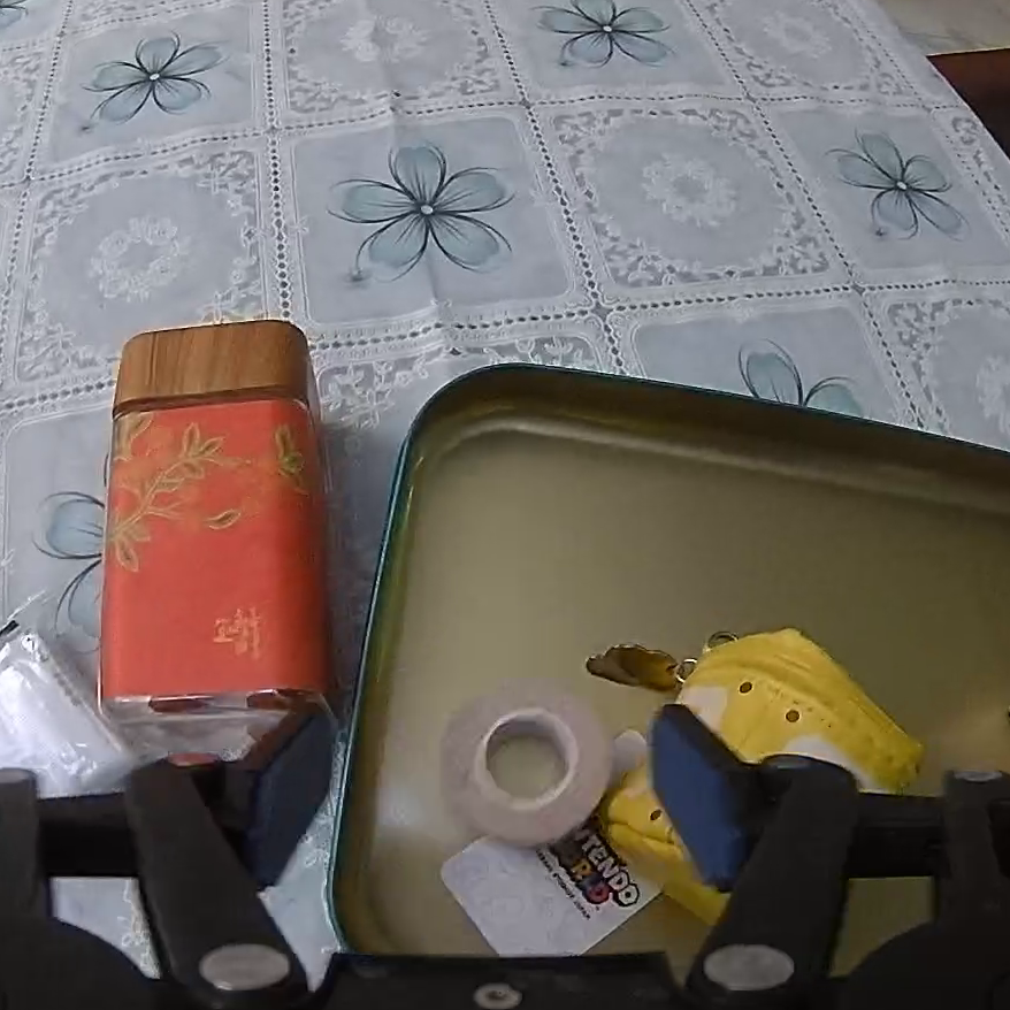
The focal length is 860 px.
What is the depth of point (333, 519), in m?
0.294
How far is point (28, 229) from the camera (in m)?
0.337
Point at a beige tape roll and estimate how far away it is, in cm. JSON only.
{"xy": [528, 710], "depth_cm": 24.7}
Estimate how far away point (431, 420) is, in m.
0.280
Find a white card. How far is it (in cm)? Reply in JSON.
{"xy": [535, 902], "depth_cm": 24.6}
